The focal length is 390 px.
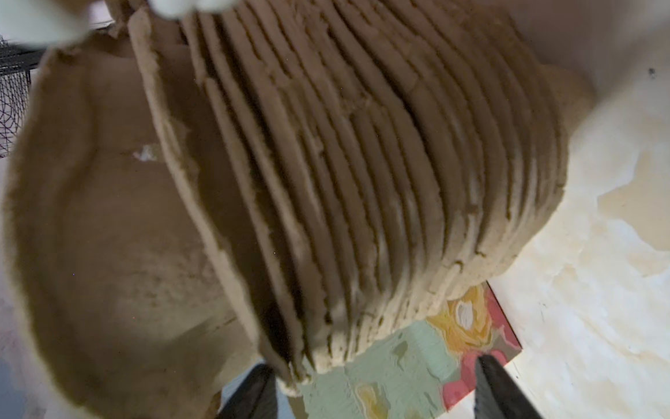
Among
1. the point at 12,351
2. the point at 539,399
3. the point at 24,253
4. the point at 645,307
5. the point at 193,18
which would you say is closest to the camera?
the point at 24,253

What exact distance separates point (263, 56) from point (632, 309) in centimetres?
16.1

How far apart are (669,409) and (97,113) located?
212 millimetres

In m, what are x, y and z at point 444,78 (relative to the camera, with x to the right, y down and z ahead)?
(0.028, -0.031, 0.094)

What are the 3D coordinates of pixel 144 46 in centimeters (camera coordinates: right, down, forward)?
(-4.4, -3.6, 9.1)

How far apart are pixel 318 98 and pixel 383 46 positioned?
0.024 metres

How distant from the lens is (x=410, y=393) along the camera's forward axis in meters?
0.212

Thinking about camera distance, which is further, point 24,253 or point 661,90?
point 661,90

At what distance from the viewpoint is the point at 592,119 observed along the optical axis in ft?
0.429

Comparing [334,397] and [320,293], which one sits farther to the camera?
[334,397]

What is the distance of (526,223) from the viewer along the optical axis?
10.7 centimetres

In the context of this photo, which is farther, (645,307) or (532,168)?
(645,307)

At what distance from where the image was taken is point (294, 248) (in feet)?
0.265

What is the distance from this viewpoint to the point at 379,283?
92mm

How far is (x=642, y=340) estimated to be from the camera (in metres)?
0.147

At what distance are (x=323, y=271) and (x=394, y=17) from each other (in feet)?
0.222

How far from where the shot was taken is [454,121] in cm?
9.1

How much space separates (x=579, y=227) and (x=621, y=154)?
39 mm

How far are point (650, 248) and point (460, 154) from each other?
9.4cm

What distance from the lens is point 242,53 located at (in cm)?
9.2

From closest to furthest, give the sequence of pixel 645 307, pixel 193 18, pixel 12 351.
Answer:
pixel 193 18 < pixel 645 307 < pixel 12 351

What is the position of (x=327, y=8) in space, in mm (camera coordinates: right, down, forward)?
(-2, -52, 102)

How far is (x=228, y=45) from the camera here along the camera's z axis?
0.096m
